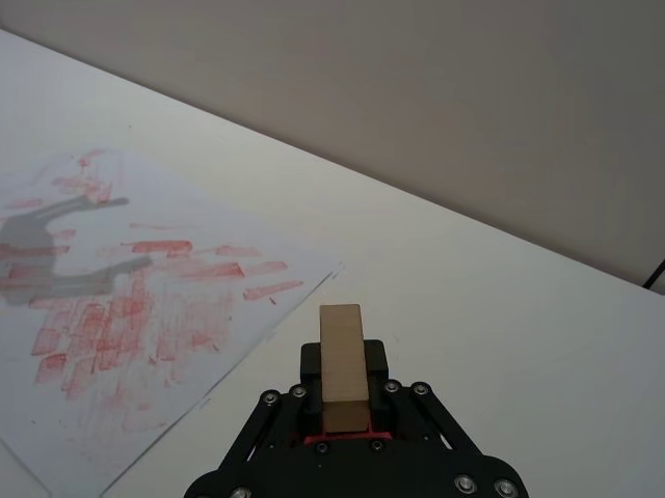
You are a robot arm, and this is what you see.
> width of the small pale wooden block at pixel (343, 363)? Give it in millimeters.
About 17 mm.
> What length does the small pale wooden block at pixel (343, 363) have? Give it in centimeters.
Roughly 5 cm.
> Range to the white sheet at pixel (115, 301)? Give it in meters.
0.25 m or so.
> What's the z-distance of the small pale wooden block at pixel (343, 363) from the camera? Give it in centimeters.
Roughly 15 cm from the viewpoint.
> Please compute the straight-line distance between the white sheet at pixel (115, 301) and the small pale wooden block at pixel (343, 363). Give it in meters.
0.17 m or so.
